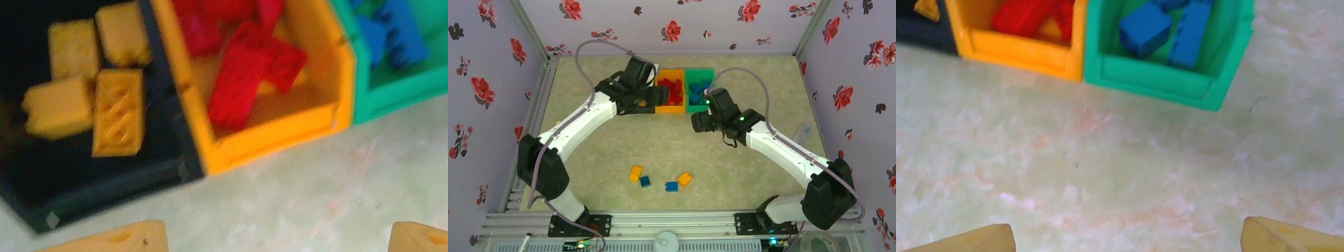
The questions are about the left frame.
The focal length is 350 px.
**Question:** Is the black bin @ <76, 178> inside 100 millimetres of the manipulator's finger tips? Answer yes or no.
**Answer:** No.

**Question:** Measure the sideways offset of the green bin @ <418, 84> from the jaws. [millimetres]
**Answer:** right 116

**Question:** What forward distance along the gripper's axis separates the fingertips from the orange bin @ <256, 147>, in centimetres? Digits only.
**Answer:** 14.8

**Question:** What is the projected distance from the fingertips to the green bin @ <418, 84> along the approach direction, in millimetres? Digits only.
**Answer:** 200

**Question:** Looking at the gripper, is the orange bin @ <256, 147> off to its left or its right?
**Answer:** left

